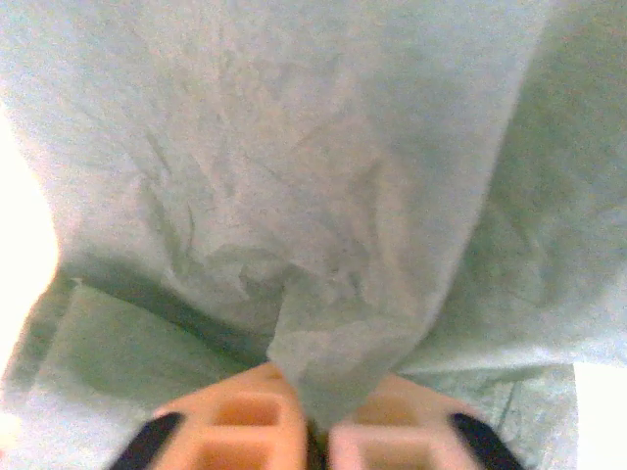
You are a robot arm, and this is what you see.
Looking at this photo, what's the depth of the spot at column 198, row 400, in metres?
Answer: 0.068
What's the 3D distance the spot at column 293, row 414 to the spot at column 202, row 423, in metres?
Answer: 0.015
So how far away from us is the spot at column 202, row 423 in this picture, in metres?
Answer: 0.061
